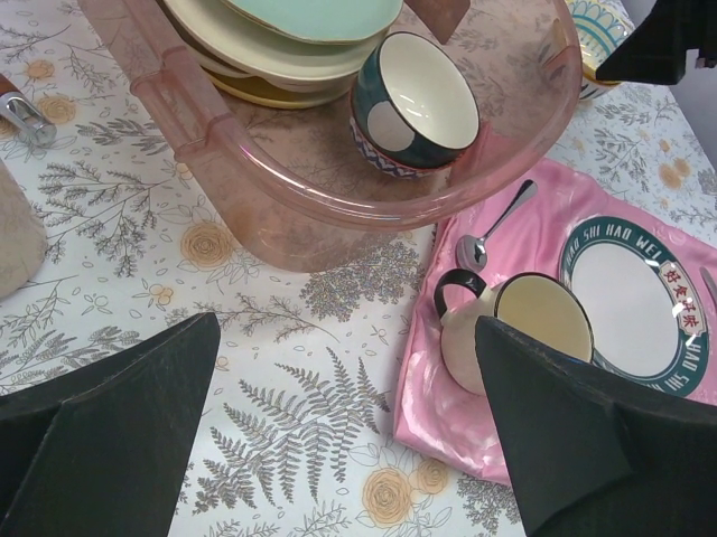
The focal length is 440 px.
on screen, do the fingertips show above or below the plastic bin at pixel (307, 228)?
Below
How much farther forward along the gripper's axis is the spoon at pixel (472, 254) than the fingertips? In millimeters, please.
193 millimeters
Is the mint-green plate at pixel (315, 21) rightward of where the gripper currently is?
No
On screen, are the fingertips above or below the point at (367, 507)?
Above
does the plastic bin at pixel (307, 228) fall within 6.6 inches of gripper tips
Yes
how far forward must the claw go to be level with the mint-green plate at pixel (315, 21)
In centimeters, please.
30.3 centimeters
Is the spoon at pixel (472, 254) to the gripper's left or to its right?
Right
